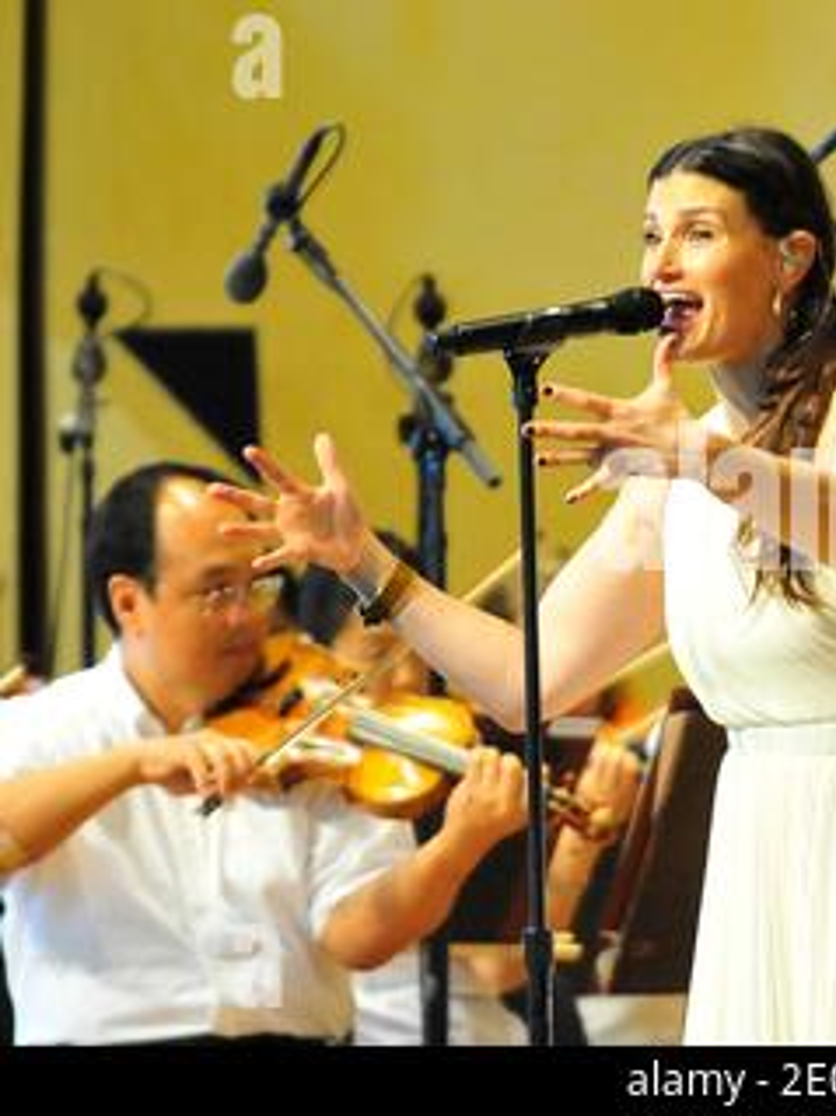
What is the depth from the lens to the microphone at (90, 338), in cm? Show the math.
Opposite edges: (92, 271), (87, 386)
True size across the view ≈ 21.2 cm
Size in pixels = sqrt((92 - 87)^2 + (386 - 271)^2) = 115 px
Focal length ≈ 6540 px
Distance = focal length * true size / size in pixels = 6540 * 21.2 / 115 = 1205.6 cm
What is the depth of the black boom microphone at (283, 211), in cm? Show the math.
Opposite edges: (333, 122), (232, 301)
True size across the view ≈ 30.4 cm
Size in pixels = sqrt((333 - 232)^2 + (301 - 122)^2) = 206 px
Distance = focal length * true size / size in pixels = 6540 * 30.4 / 206 = 965.1 cm
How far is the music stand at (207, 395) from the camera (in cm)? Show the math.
Opposite edges: (116, 333), (245, 468)
True size across the view ≈ 36.2 cm
Size in pixels = sqrt((245 - 116)^2 + (468 - 333)^2) = 187 px
Distance = focal length * true size / size in pixels = 6540 * 36.2 / 187 = 1266.0 cm
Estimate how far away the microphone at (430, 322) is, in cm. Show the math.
Opposite edges: (427, 272), (437, 383)
True size across the view ≈ 18.1 cm
Size in pixels = sqrt((437 - 427)^2 + (383 - 272)^2) = 111 px
Distance = focal length * true size / size in pixels = 6540 * 18.1 / 111 = 1066.4 cm
